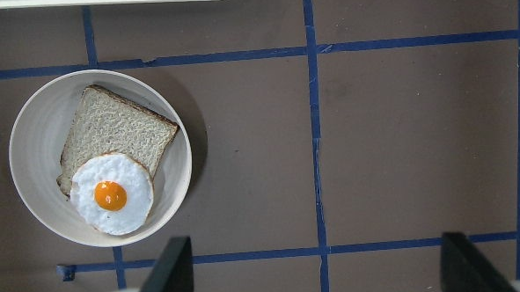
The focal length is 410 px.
Tell me the gap between the fingertips and the plate located at <31, 149>. (Unit: centimeters)

41.5 centimetres

